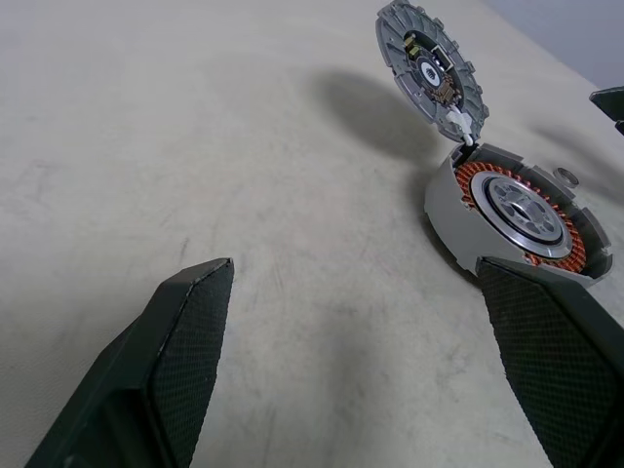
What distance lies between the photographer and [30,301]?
4.26 inches

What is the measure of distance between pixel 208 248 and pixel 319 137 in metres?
0.099

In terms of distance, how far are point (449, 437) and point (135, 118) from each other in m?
0.178

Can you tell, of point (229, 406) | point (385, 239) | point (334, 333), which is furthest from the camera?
point (385, 239)

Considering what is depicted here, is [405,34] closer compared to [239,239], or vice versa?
[239,239]

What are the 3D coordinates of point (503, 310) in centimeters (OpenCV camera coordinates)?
(4.4, 1.7, 8.9)

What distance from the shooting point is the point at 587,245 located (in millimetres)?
183

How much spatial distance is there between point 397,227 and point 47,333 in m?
0.141

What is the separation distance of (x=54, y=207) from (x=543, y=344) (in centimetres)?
14.7

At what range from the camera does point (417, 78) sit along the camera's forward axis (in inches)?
7.20

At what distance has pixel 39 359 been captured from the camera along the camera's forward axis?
0.325 ft

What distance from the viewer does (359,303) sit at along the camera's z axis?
0.146 metres

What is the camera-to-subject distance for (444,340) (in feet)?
0.489

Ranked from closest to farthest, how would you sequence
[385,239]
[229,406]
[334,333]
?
[229,406], [334,333], [385,239]

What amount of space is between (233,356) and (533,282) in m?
0.084

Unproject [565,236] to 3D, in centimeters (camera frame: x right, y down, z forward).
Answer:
(11.5, 0.0, 17.2)

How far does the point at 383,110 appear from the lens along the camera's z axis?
0.831 feet

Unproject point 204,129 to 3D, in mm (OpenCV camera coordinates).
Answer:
(-51, -51, 183)

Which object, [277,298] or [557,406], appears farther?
[277,298]

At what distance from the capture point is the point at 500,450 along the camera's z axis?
12.7 centimetres

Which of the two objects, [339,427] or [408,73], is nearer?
[339,427]

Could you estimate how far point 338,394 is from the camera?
121mm

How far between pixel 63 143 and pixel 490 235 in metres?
0.171
